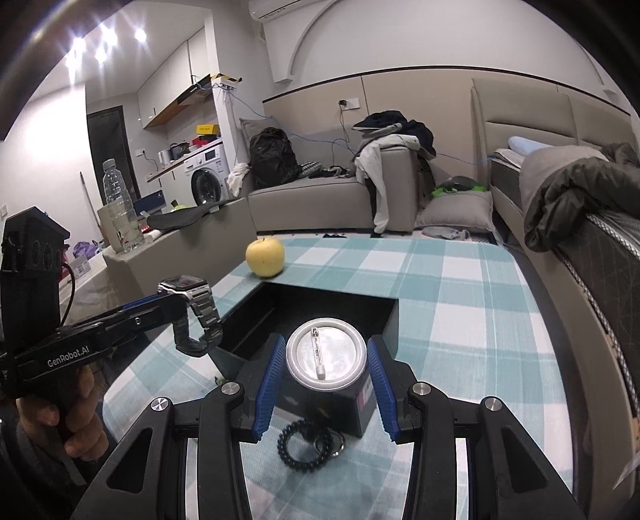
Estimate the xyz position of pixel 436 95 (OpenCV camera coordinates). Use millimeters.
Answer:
(827, -1386, 1355)

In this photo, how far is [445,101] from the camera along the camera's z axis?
135.3 cm

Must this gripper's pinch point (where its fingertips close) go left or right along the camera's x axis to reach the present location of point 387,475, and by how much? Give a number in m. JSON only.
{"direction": "right", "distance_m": 0.047}

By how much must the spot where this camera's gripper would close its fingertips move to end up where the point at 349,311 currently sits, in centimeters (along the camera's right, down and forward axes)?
(2.3, 0.1, 13.8)

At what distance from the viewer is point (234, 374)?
0.23 metres

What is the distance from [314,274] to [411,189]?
3.504 feet

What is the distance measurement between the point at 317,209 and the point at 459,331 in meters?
1.35

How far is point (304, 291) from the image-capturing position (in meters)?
0.28

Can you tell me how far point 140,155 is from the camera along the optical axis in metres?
2.34

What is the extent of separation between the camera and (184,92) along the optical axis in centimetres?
175.3

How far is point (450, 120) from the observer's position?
141.9 cm

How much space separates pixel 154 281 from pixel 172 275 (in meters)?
0.04

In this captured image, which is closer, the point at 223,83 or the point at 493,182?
the point at 493,182

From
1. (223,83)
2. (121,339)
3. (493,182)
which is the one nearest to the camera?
(121,339)

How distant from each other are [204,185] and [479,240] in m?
2.31

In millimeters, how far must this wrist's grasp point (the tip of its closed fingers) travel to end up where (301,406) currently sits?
103

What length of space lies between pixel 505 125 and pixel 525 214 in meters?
1.20

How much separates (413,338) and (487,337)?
0.10m

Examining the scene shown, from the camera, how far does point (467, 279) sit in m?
0.35

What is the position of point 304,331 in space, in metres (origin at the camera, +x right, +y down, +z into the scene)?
(-0.013, 0.030, 0.133)

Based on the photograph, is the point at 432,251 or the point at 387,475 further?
the point at 432,251

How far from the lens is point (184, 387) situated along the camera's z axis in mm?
256

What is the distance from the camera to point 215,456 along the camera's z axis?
0.155ft

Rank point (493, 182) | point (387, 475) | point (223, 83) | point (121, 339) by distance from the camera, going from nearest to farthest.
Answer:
point (121, 339)
point (387, 475)
point (493, 182)
point (223, 83)

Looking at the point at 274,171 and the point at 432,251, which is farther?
the point at 274,171

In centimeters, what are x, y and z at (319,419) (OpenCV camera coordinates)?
(-0.7, 12.6, 19.3)

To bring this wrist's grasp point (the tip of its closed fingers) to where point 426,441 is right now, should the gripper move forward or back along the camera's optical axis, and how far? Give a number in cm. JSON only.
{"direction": "back", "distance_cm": 7.6}
